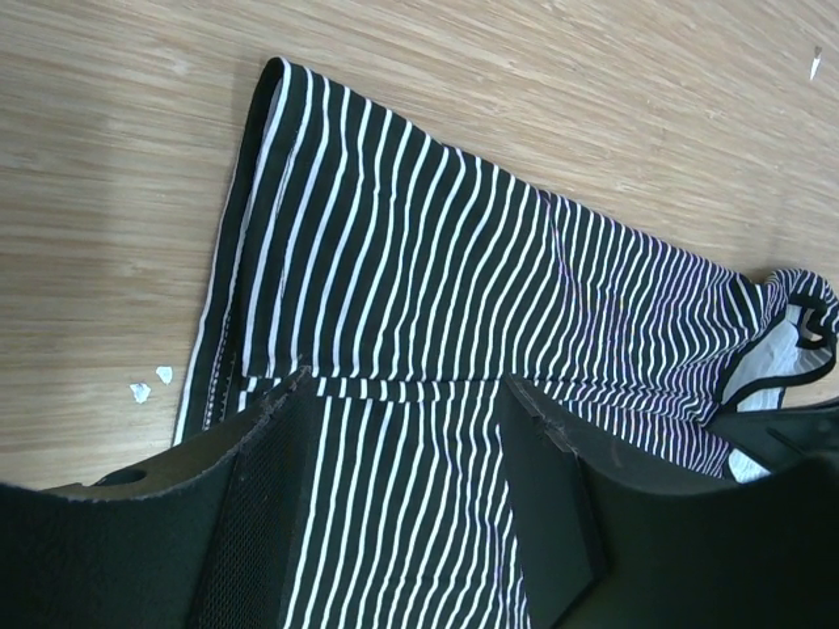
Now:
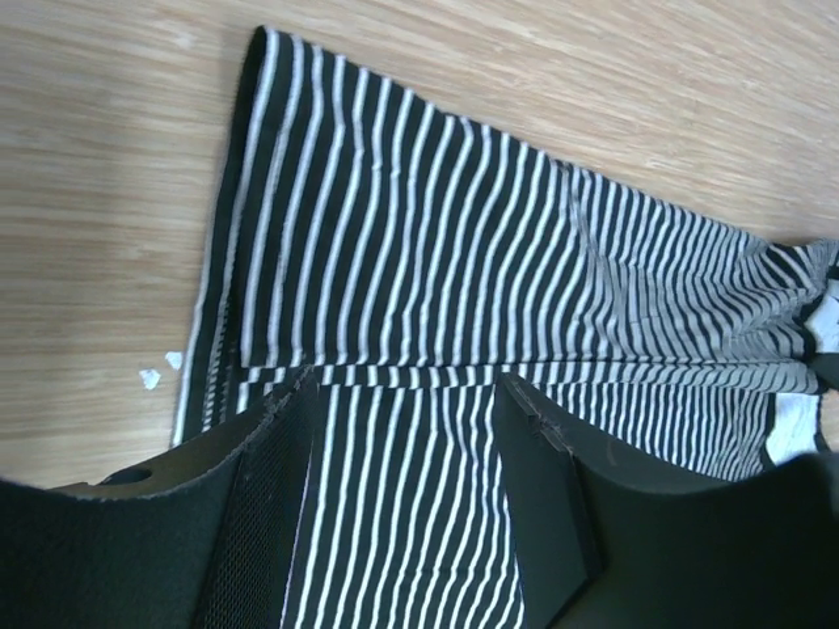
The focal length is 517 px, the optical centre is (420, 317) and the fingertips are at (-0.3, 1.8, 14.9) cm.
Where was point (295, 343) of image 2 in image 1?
[292, 355]
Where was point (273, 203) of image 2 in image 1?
[276, 223]
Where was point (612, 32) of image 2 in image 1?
[586, 64]
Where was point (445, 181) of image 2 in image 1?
[438, 207]
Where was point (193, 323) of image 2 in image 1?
[197, 335]
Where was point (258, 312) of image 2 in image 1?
[258, 325]
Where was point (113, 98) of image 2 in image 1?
[111, 122]
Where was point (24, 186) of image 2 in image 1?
[20, 206]
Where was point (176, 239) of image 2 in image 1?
[168, 257]
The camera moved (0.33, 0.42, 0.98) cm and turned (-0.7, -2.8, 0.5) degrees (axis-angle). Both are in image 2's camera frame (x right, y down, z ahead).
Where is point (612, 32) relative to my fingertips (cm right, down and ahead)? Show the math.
In image 1: (586, 64)
Lens distortion: small
Without the rotation = (586, 64) rotated by (0.7, 2.8, -0.5) degrees = (613, 50)
Shift in y = 50 - 32 = 18 px
Pixels from centre = 50 - 317 = -267 px
Depth = (focal length * move down - pixels from centre * move ahead) / shift = (517 * 0.42 - (-267) * 0.98) / 18 = (217.14 - (-261.66)) / 18 = 478.8 / 18 = 26.6 cm
Right of the camera ~ 10.0 cm
Down from the camera ~ -14.9 cm
Offset = (right, down, depth) - fingertips = (10.0, -14.9, 26.6) - (-0.3, 1.8, 14.9) = (10.3, -16.7, 11.7) cm
If I closed now, would that point be between the fingertips? no
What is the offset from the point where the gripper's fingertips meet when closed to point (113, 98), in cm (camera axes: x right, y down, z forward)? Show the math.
In image 1: (111, 122)
Lens distortion: small
Without the rotation = (111, 122) rotated by (0.7, 2.8, -0.5) degrees = (141, 123)
Shift in x = 141 - 113 = 28 px
Pixels from centre = 141 - 420 = -279 px
Depth = (focal length * move right - pixels from centre * move ahead) / shift = (517 * 0.33 - (-279) * 0.98) / 28 = (170.61 - (-273.42)) / 28 = 444.03 / 28 = 15.9 cm
Right of the camera ~ -9.6 cm
Down from the camera ~ -6.8 cm
Offset = (right, down, depth) - fingertips = (-9.6, -6.8, 15.9) - (-0.3, 1.8, 14.9) = (-9.3, -8.6, 1.0) cm
If I closed now, would that point be between the fingertips? no
